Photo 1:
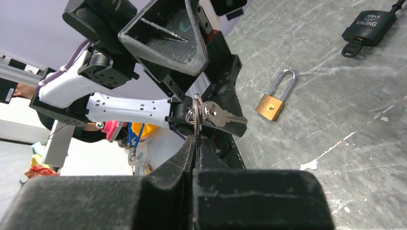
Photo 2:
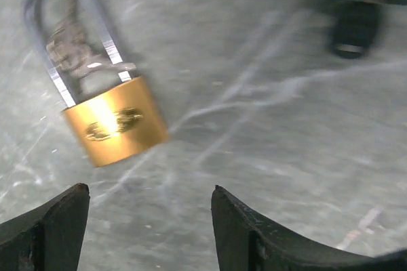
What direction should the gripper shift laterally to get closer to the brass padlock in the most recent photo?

left

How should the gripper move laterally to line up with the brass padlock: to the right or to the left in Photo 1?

right

